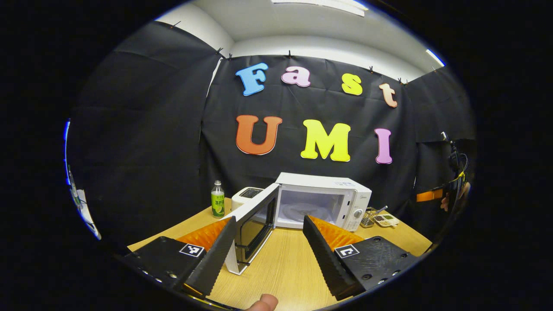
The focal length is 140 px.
### How far back from the lens is the spot at (x=177, y=89)? Answer in mm. Just the number.
623

### From the camera's point of view, is the spot at (x=369, y=106) more than 400 mm away?
Yes.

### Can you tell me whether the toaster at (x=243, y=196) or the spot at (x=293, y=127) is closer to the camera?
toaster at (x=243, y=196)

### Which is more close to camera, the spot at (x=334, y=182) or the spot at (x=389, y=191)?
spot at (x=334, y=182)

### Need depth of the spot at (x=298, y=67) from the camera. Answer in mm. Just the number.
815

### The spot at (x=192, y=117) — depth? Answer in mm. Just the number.
777

